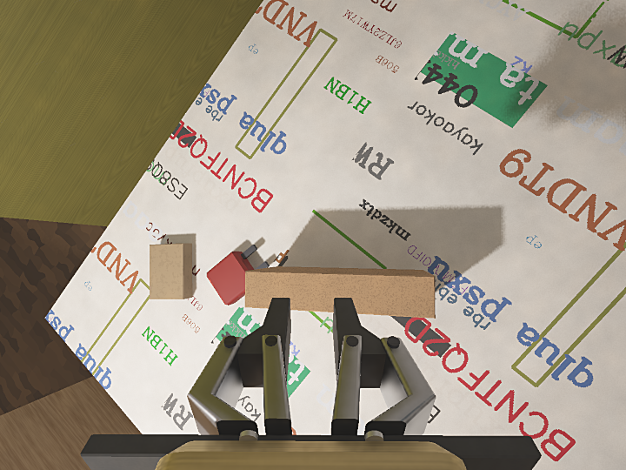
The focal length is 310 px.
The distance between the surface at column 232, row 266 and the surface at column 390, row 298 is 0.167 m.
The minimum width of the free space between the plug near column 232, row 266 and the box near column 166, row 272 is 0.028 m.
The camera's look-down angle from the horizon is 76 degrees.
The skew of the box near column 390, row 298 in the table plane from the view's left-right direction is 1 degree.
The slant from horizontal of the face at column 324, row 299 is 0 degrees.
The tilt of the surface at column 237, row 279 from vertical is 90 degrees.
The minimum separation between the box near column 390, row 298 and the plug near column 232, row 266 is 0.005 m.
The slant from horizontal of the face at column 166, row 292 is 0 degrees.
